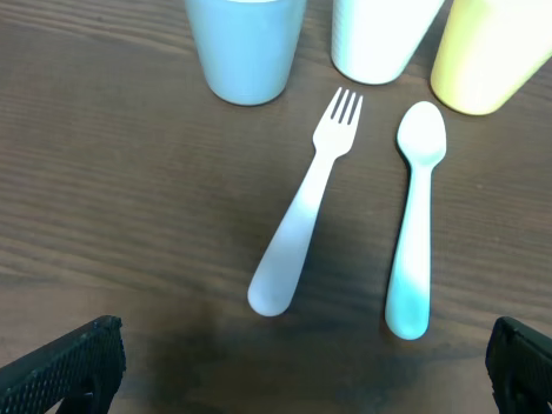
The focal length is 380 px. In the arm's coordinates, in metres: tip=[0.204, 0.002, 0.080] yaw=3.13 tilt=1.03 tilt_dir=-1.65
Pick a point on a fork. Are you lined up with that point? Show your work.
Fork: at (272, 286)
Going straight down, the gripper lands at: (274, 388)
Offset right in the picture ≈ -0.004 m
Offset up in the picture ≈ 0.046 m
Picture right, in the arm's axes = (cos(yaw), sin(yaw)) = (cos(3.13), sin(3.13)) = (-1.000, 0.012)
Picture up, in the arm's axes = (-sin(yaw), cos(yaw)) = (-0.012, -1.000)
Move = offset right × picture right + offset up × picture up = -0.004 × (-1.000, 0.012) + 0.046 × (-0.012, -1.000) = (0.003, -0.046) m
Target = tip + move = (0.204, 0.002) + (0.003, -0.046) = (0.207, -0.044) m
Length of the move = √(0.003² + (-0.046)²) = 0.046 m
Lined up (within 0.02 m)? 0.046 ≥ 0.02, so no
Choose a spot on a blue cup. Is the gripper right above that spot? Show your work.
Blue cup: at (246, 21)
Going straight down, the gripper lands at: (274, 388)
Offset right in the picture ≈ -0.026 m
Offset up in the picture ≈ 0.162 m
Picture right, in the arm's axes = (cos(yaw), sin(yaw)) = (cos(3.13), sin(3.13)) = (-1.000, 0.012)
Picture up, in the arm's axes = (-sin(yaw), cos(yaw)) = (-0.012, -1.000)
Move = offset right × picture right + offset up × picture up = -0.026 × (-1.000, 0.012) + 0.162 × (-0.012, -1.000) = (0.024, -0.162) m
Target = tip + move = (0.204, 0.002) + (0.024, -0.162) = (0.228, -0.160) m
Length of the move = √(0.024² + (-0.162)²) = 0.164 m
Lined up (within 0.02 m)? 0.164 ≥ 0.02, so no
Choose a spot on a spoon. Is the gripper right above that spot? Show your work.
Spoon: at (421, 135)
Going straight down, the gripper lands at: (274, 388)
Offset right in the picture ≈ 0.090 m
Offset up in the picture ≈ 0.152 m
Picture right, in the arm's axes = (cos(yaw), sin(yaw)) = (cos(3.13), sin(3.13)) = (-1.000, 0.012)
Picture up, in the arm's axes = (-sin(yaw), cos(yaw)) = (-0.012, -1.000)
Move = offset right × picture right + offset up × picture up = 0.090 × (-1.000, 0.012) + 0.152 × (-0.012, -1.000) = (-0.092, -0.151) m
Target = tip + move = (0.204, 0.002) + (-0.092, -0.151) = (0.112, -0.149) m
Length of the move = √((-0.092)² + (-0.151)²) = 0.177 m
Lined up (within 0.02 m)? 0.177 ≥ 0.02, so no
